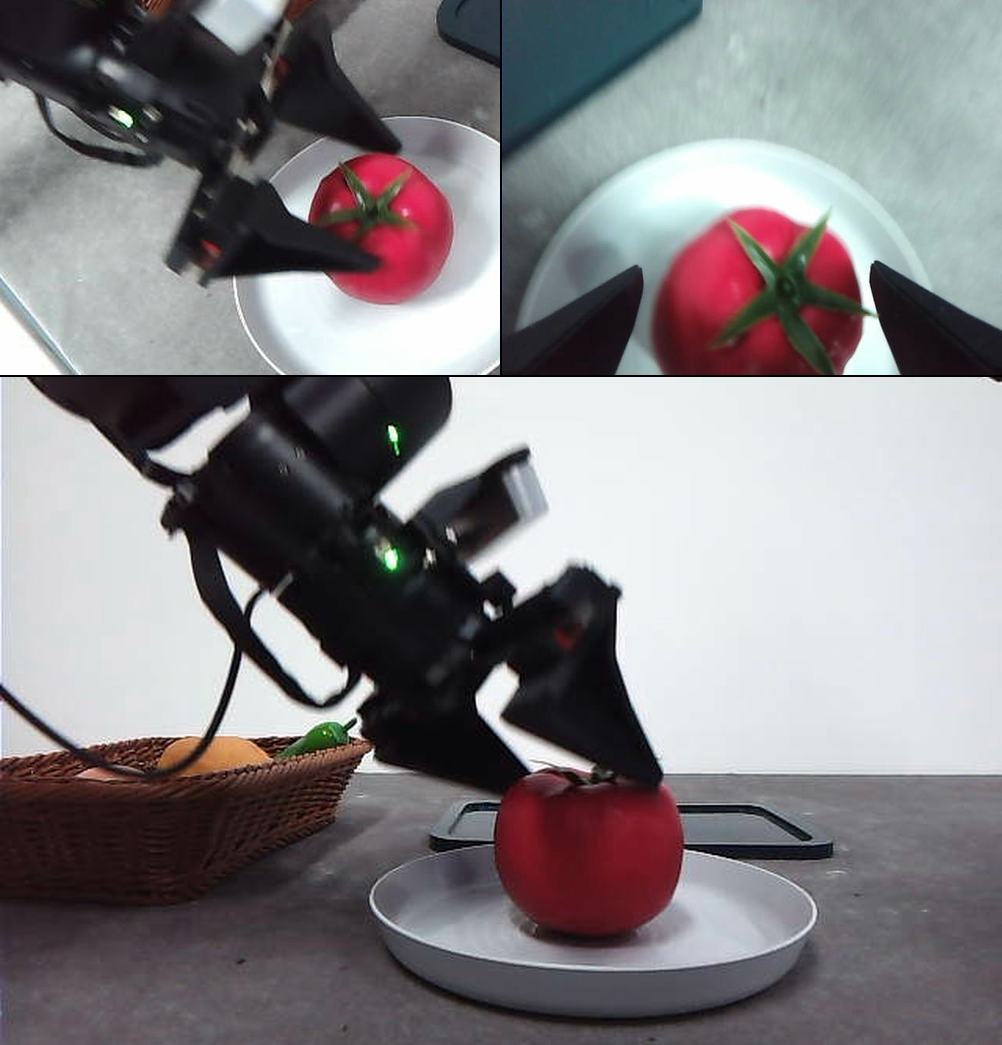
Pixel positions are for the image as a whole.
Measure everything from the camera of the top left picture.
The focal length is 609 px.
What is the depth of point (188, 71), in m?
0.244
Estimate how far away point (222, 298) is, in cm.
40.2
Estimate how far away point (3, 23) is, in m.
0.238
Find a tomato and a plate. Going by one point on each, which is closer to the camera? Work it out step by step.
Tomato: at (381, 228), depth ≈ 29.7 cm
Plate: at (476, 328), depth ≈ 33.4 cm
Compare the depths: 29.7 < 33.4
Answer: tomato
